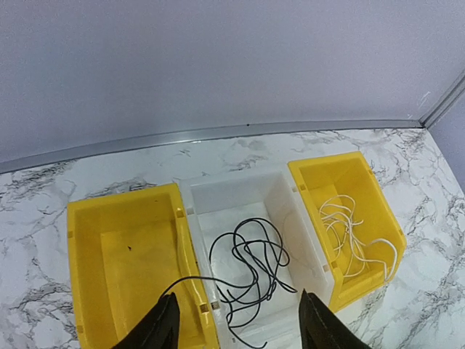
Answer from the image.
Operator: Does hugging the right side of the frame give more or less clearance from the yellow bin at (129, 245) than hugging the left side?
Robot: More
Operator: Turning the picture 90 degrees clockwise into portrait, which half would hold the yellow bin at (129, 245), the top or bottom?
Robot: Top
